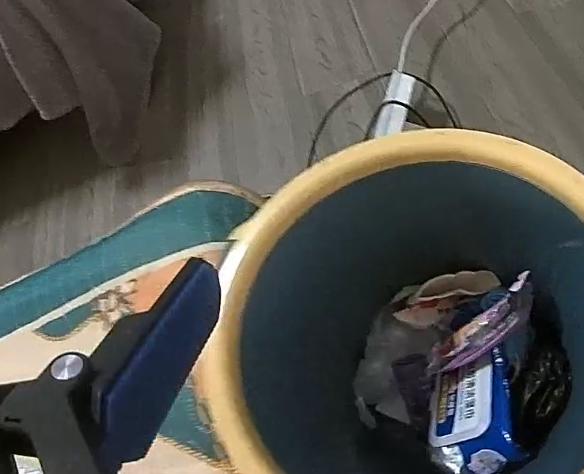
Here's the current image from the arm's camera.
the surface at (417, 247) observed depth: 0.376 m
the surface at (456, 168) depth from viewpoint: 0.292 m
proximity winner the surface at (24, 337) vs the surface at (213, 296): the surface at (213, 296)
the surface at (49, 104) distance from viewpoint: 0.668 m
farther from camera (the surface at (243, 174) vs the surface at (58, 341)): the surface at (243, 174)
